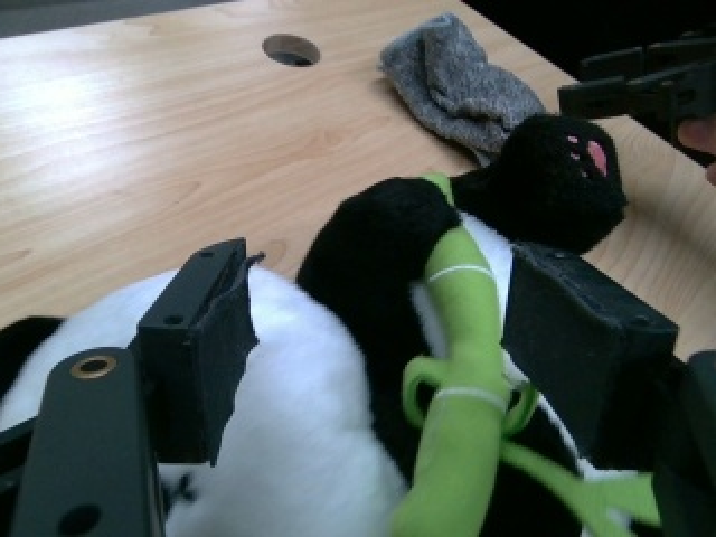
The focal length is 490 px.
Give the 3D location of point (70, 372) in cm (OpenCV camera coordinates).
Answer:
(-4.0, 1.4, 6.5)

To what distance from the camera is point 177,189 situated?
0.28 m

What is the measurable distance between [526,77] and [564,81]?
43 millimetres

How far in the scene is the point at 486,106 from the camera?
34.4cm

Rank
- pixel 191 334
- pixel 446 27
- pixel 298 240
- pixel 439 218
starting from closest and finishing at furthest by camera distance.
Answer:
pixel 191 334 < pixel 439 218 < pixel 298 240 < pixel 446 27

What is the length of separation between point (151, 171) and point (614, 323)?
27.7cm

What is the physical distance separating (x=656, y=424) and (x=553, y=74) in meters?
0.50

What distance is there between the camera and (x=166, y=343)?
6.8cm

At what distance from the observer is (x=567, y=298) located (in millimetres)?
83

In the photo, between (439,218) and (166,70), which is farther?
(166,70)

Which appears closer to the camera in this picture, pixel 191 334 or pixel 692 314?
pixel 191 334

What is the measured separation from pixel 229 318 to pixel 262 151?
0.26 m

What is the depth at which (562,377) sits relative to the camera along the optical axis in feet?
0.28

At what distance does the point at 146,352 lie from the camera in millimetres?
69

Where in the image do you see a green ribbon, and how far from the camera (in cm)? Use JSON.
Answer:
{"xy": [462, 325], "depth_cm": 13.6}

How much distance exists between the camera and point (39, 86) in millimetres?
306

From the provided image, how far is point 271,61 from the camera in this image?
38.7 cm

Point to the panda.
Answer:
(327, 426)

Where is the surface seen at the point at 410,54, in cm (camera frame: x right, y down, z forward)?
(3.9, -16.3, 37.2)
